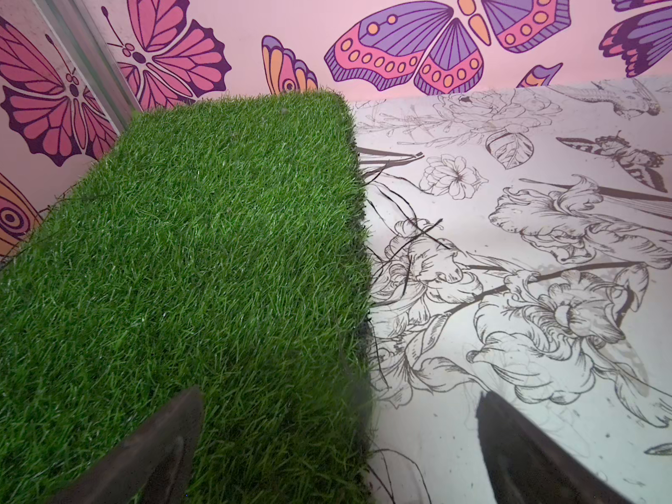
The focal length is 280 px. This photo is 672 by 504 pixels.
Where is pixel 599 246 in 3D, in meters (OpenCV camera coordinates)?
(0.194, -0.004, 0.204)

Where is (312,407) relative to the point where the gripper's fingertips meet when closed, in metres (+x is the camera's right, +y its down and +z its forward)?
(-0.013, 0.026, 0.051)

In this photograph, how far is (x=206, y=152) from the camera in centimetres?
31.0

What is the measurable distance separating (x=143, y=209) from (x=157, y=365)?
0.15 metres

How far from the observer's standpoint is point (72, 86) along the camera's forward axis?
1.186 ft

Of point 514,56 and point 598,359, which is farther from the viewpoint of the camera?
point 514,56

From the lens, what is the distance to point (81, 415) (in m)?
0.15

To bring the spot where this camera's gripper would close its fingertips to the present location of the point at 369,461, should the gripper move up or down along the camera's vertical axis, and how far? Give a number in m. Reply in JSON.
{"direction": "down", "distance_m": 0.046}

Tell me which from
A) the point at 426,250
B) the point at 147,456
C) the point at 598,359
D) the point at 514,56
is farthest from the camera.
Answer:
the point at 514,56

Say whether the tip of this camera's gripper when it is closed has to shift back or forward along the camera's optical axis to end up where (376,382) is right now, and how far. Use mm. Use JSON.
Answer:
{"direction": "forward", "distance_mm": 64}

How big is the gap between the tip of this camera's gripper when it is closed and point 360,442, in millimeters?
59

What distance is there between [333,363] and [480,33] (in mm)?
417

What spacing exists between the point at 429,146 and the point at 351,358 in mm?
233

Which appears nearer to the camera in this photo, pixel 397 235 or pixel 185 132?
pixel 397 235

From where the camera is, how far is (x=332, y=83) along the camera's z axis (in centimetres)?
39.5

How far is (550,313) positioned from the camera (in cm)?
17.7

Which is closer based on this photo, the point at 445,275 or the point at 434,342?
the point at 434,342

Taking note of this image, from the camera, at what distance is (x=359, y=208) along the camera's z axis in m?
0.25

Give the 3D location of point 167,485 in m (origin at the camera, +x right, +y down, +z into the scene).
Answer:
(-0.046, 0.060, 0.079)

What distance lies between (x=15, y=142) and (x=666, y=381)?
0.56 meters

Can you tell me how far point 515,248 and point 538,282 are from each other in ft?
0.10

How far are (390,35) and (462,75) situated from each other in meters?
0.11

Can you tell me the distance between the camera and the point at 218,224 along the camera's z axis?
0.24 metres

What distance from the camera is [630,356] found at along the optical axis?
0.517 feet

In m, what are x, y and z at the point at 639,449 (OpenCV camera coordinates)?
(0.143, 0.087, 0.132)

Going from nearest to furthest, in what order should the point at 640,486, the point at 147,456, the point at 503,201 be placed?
the point at 147,456 → the point at 640,486 → the point at 503,201

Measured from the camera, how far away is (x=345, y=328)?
171 mm
